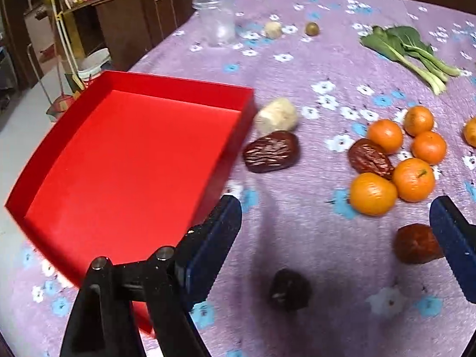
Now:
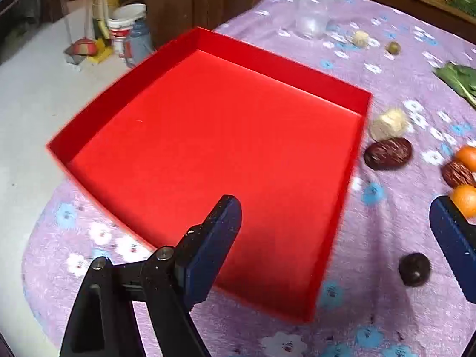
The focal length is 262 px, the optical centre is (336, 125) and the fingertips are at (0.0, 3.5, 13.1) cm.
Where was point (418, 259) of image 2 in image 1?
[287, 276]
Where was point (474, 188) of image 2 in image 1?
[378, 175]
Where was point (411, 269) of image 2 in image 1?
[277, 289]
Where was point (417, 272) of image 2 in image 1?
[278, 293]
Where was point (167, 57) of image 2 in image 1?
[85, 104]
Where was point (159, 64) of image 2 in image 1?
[79, 112]
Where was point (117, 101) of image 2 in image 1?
[51, 154]
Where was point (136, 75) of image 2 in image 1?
[62, 126]
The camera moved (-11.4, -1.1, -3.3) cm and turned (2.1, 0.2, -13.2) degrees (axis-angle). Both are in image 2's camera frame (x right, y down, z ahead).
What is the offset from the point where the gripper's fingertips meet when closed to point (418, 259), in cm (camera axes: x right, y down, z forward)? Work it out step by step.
Same point in image 1: (287, 276)
Lens distortion: too large to triangulate
Depth by eye ≈ 17.2 cm
Right of the camera ≈ 6.2 cm
Down from the camera ≈ 10.1 cm
Offset = (right, down, depth) − fingertips = (6.2, 10.1, 17.2) − (0.0, 3.5, 13.1) = (6.2, 6.6, 4.1) cm
If I closed now, would that point be between the fingertips? no
